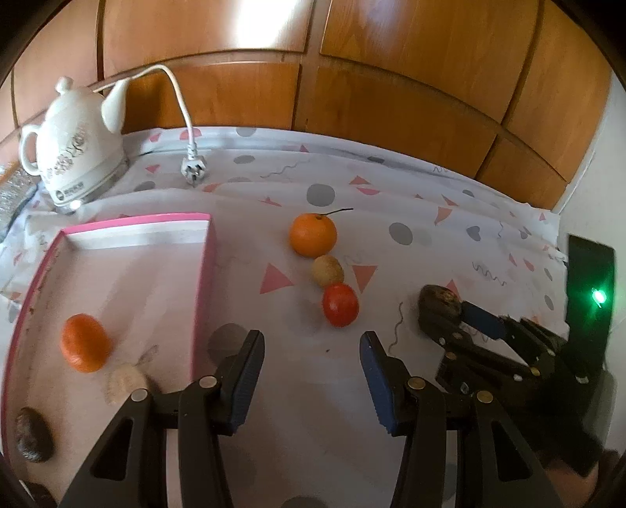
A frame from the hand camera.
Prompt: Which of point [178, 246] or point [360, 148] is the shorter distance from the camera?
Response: point [178, 246]

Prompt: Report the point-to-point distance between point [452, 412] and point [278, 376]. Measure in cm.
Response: 10.5

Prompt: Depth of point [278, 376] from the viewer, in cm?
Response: 13.8

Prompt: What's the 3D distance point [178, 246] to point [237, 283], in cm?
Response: 6.6

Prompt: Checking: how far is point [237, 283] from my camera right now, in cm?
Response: 17.5

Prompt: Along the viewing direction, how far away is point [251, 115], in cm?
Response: 31.2

